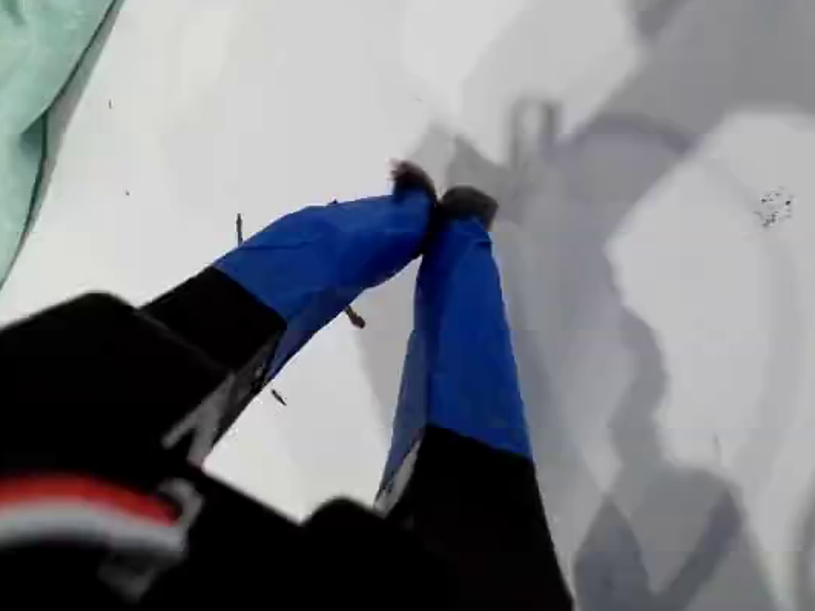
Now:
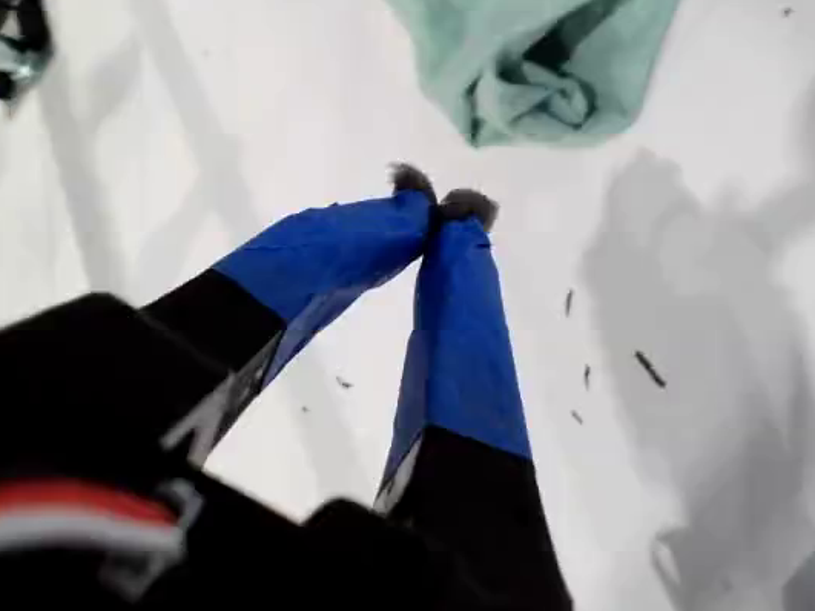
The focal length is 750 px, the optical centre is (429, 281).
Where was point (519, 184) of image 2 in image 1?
[103, 149]
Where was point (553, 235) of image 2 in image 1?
[154, 202]
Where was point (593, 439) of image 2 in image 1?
[265, 440]
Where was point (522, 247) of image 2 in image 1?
[130, 227]
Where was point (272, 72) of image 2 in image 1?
out of view
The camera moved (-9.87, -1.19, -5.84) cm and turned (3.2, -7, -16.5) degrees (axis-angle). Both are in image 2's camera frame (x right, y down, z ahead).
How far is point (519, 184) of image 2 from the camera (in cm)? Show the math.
In image 1: (103, 149)
Lens distortion: small
Corrected for the turn = (103, 149) rotated by (-3.2, 7, 16.5) degrees = (250, 126)
Disparity in x = 250 − 519 = -269 px
Pixels from centre = 250 − 429 = -179 px
Depth = (focal length × move right − pixels from centre × move ahead) ÷ disparity = (750 × (-9.87) − (-179) × (-5.84)) ÷ (-269) = (-7402.5 − 1045.36) ÷ (-269) = -8447.86 ÷ (-269) = 31.4 cm
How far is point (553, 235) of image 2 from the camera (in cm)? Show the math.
In image 1: (154, 202)
Lens distortion: small
Corrected for the turn = (154, 202) rotated by (-3.2, 7, 16.5) degrees = (280, 187)
Disparity in x = 280 − 553 = -273 px
Pixels from centre = 280 − 429 = -149 px
Depth = (focal length × move right − pixels from centre × move ahead) ÷ disparity = (750 × (-9.87) − (-149) × (-5.84)) ÷ (-273) = (-7402.5 − 870.16) ÷ (-273) = -8272.66 ÷ (-273) = 30.3 cm
